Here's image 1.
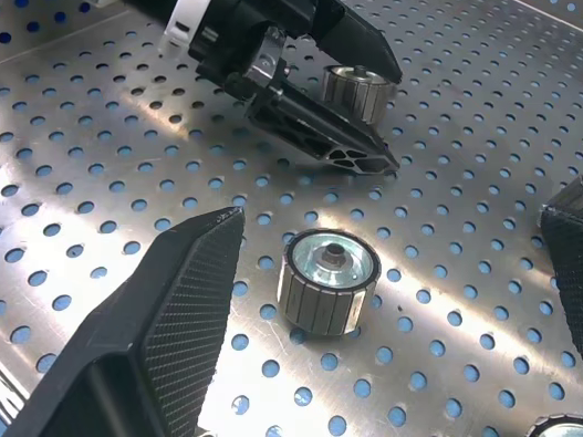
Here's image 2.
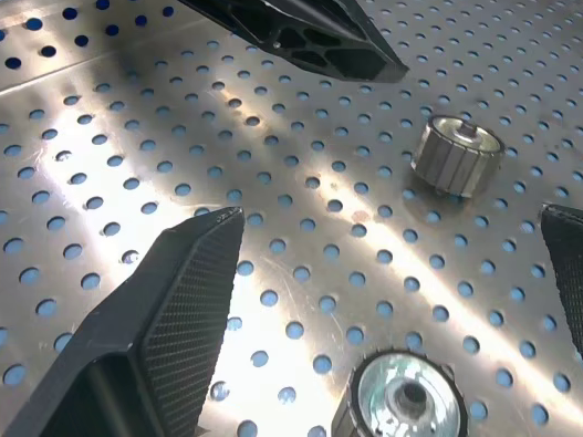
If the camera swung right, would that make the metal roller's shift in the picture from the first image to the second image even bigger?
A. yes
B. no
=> B
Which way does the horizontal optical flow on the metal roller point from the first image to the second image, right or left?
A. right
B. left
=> A
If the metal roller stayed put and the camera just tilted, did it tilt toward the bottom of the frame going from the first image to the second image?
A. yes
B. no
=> A
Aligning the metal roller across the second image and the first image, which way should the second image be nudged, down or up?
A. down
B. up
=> A
